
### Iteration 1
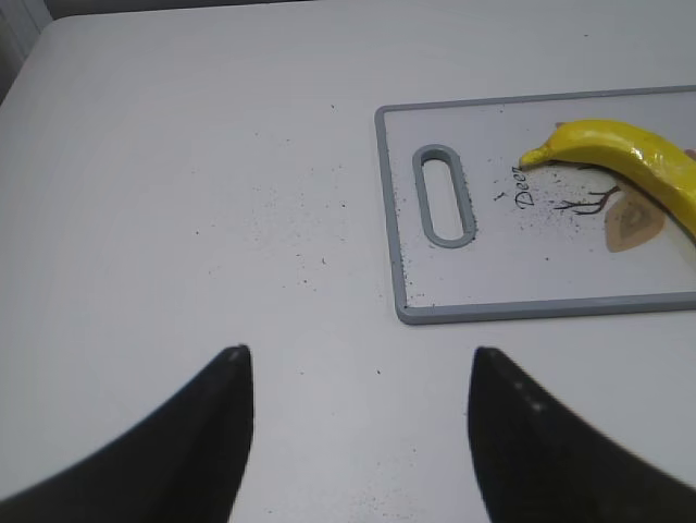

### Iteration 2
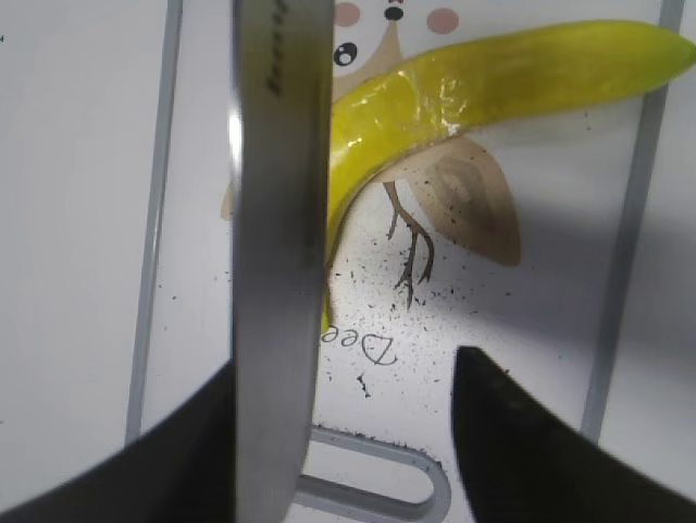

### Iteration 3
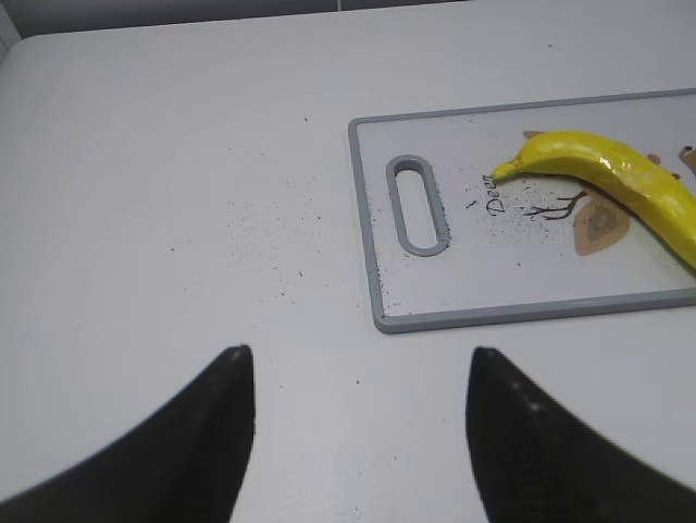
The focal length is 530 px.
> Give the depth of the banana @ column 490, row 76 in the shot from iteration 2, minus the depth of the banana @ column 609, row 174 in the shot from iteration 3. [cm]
-22.4
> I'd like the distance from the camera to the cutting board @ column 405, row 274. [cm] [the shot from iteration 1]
39.1
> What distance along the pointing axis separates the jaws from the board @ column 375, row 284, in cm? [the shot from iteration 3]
25.8
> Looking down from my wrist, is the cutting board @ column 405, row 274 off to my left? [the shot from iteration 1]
nope
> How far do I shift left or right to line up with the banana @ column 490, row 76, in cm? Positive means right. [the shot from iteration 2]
4.9
